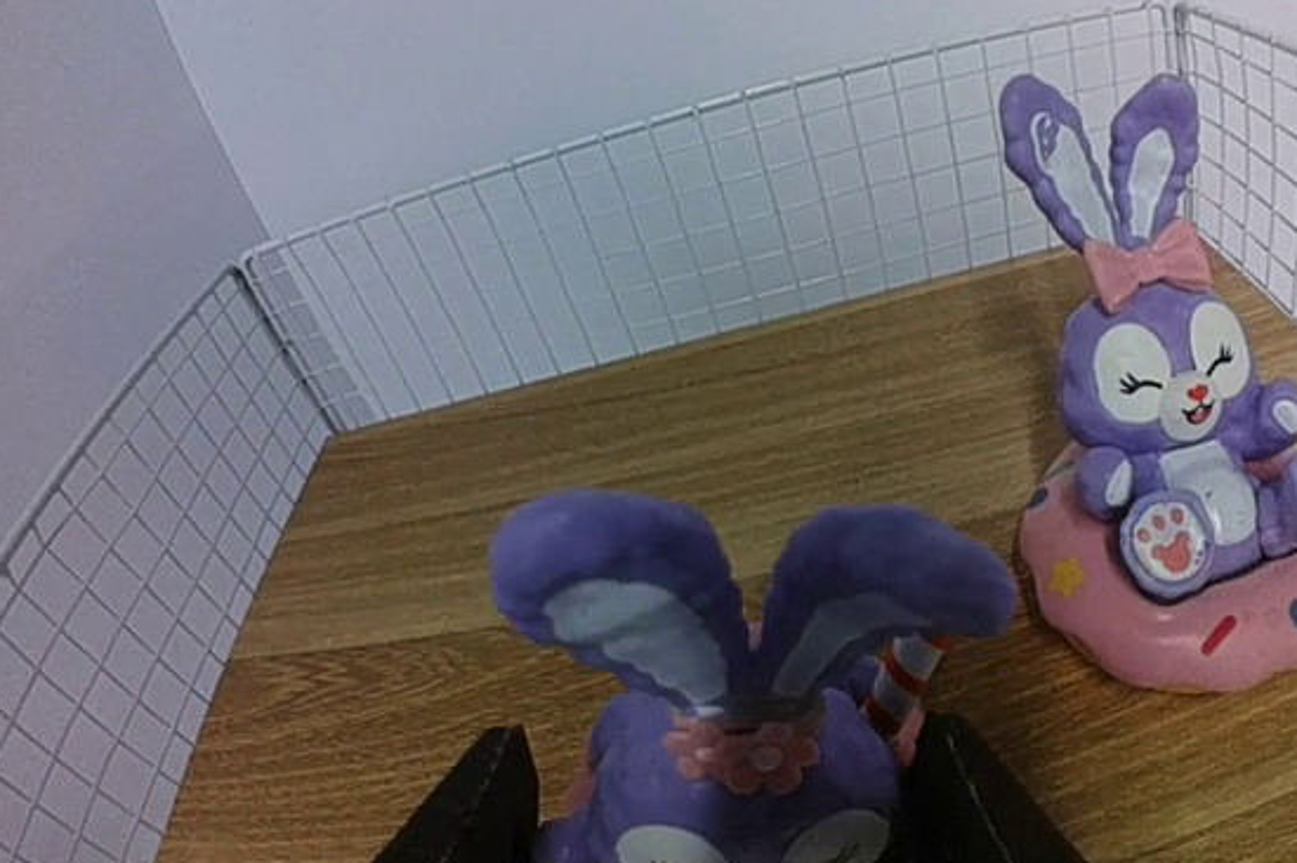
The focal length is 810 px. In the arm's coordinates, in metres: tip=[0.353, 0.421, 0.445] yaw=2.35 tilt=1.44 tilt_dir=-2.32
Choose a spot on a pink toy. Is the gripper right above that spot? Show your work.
Pink toy: at (1192, 550)
Spot straight below the gripper: (720, 765)
Error right in the image ≈ 0.070 m
Error up in the image ≈ 0.020 m
Image right, in the arm's axes = (cos(yaw), sin(yaw)) = (cos(2.35), sin(2.35)) = (-0.703, 0.711)
Image up, in the arm's axes = (-sin(yaw), cos(yaw)) = (-0.711, -0.703)
Move = error right × image right + error up × image up = 0.070 × (-0.703, 0.711) + 0.020 × (-0.711, -0.703) = (-0.063, 0.036) m
New position = tip + move = (0.353, 0.421) + (-0.063, 0.036) = (0.290, 0.457) m
Distance to move = √((-0.063)² + 0.036²) = 0.073 m
Lined up (within 0.02 m)? 0.073 ≥ 0.02, so no
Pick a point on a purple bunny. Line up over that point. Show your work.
Purple bunny: at (1170, 409)
Spot straight below the gripper: (720, 765)
Error right in the image ≈ 0.075 m
Error up in the image ≈ 0.040 m
Image right, in the arm's axes = (cos(yaw), sin(yaw)) = (cos(2.35), sin(2.35)) = (-0.703, 0.711)
Image up, in the arm's axes = (-sin(yaw), cos(yaw)) = (-0.711, -0.703)
Move = error right × image right + error up × image up = 0.075 × (-0.703, 0.711) + 0.040 × (-0.711, -0.703) = (-0.081, 0.025) m
New position = tip + move = (0.353, 0.421) + (-0.081, 0.025) = (0.272, 0.446) m
Distance to move = √((-0.081)² + 0.025²) = 0.085 m
Lined up to begin with (within 0.02 m)? 0.085 ≥ 0.02, so no
